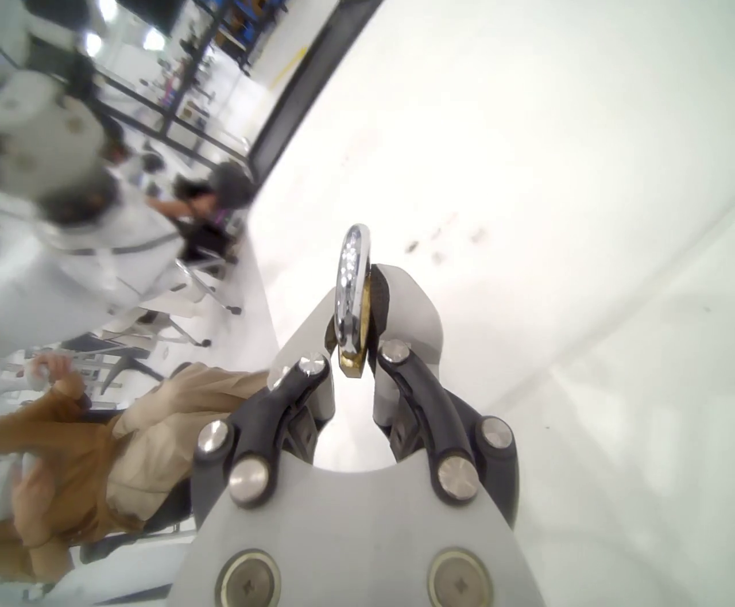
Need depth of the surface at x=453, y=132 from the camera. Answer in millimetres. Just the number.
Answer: 196
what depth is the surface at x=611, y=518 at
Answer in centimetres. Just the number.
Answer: 9.4
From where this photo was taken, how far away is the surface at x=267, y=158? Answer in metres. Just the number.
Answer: 1.026
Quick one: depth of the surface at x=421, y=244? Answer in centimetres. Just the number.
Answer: 18.9
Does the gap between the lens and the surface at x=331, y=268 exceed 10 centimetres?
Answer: yes
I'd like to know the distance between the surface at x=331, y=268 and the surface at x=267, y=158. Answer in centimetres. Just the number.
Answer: 96.8
